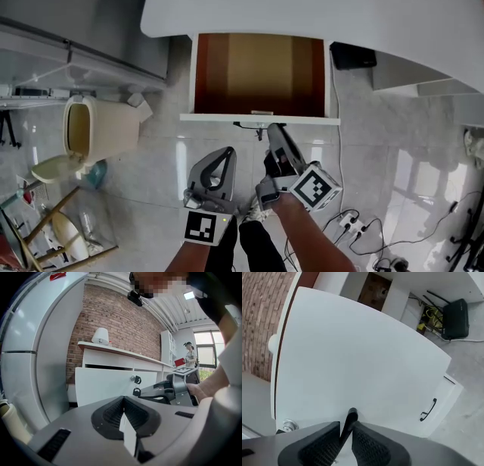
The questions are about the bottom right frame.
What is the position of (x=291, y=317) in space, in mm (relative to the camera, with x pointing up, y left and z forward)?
(53, 70, 77)

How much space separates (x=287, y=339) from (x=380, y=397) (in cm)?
12.0

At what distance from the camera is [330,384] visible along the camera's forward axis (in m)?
0.097

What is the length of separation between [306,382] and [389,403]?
0.099 metres

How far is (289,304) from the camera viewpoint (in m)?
0.151

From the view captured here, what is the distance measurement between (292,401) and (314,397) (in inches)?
1.11

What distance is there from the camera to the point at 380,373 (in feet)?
0.353

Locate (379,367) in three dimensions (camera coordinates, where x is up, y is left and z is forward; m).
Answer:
(0.001, -0.017, 0.106)

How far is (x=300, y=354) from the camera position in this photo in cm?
8.6

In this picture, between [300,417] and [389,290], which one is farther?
[389,290]

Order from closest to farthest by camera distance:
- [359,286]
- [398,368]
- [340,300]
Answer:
1. [340,300]
2. [398,368]
3. [359,286]

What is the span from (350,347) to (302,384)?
0.208 ft

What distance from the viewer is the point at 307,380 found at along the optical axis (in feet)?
0.300

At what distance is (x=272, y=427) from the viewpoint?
0.353 metres

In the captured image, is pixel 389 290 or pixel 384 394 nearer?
pixel 384 394

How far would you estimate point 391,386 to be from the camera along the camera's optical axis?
0.113 meters

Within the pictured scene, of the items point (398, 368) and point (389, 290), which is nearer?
point (398, 368)

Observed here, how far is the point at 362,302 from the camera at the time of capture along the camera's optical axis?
0.683 meters

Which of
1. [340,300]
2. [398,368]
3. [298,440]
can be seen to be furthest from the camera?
[398,368]

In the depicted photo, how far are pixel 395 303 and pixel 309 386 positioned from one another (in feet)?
2.460

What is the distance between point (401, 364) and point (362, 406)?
0.065 metres

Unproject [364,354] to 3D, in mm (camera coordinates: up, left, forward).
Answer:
(15, -2, 101)

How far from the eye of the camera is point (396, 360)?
10.9cm
